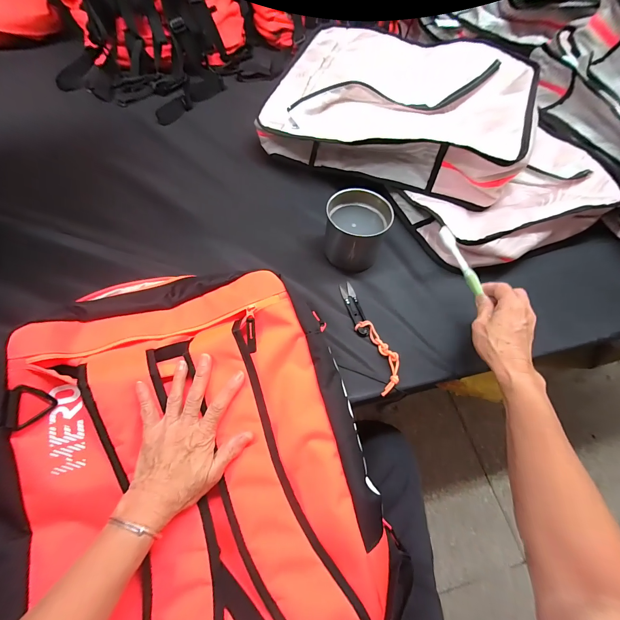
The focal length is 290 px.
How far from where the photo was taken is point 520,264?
53.4cm

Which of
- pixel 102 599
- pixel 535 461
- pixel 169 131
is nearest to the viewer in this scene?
pixel 102 599

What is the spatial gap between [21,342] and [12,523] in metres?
0.191

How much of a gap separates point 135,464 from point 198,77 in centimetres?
92.1

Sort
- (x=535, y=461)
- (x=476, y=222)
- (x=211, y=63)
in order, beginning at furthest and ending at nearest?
(x=211, y=63), (x=476, y=222), (x=535, y=461)

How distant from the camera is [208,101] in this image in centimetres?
75.9

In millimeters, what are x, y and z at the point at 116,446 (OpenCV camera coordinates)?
(-221, 156, 333)

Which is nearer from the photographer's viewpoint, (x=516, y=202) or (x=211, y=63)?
(x=516, y=202)

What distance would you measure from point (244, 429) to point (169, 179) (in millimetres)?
511

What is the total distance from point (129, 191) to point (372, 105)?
0.501 m

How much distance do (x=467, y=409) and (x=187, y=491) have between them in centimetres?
107.8

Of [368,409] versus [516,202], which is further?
[368,409]

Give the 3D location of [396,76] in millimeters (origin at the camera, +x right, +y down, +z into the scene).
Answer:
(179, -486, 617)

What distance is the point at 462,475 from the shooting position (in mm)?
1016

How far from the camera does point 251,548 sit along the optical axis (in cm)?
31.8

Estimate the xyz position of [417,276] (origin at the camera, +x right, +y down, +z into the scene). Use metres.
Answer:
(0.190, -0.060, 0.524)

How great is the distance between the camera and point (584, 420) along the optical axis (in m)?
1.179

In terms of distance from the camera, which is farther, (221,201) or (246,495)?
(221,201)

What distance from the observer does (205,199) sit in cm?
58.7

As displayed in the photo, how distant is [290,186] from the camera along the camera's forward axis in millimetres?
623

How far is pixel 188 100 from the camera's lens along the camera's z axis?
713 millimetres

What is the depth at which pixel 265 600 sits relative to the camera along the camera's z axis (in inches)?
11.80

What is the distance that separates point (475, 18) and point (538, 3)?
121 millimetres
